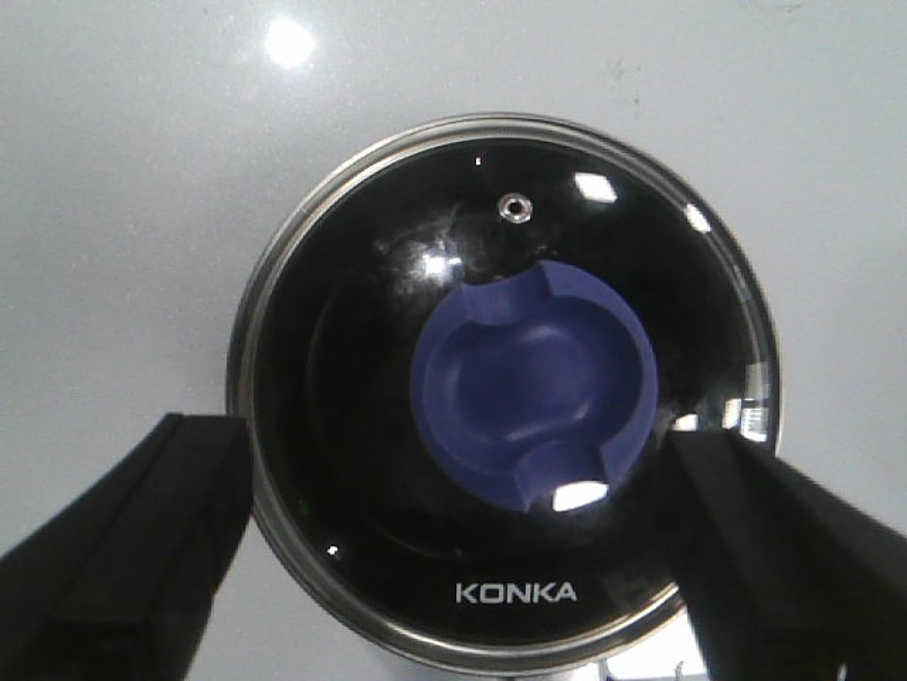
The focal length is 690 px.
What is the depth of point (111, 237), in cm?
30.2
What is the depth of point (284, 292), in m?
0.214
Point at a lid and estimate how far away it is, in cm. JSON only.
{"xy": [483, 322], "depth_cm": 17.0}
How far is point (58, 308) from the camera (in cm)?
29.8
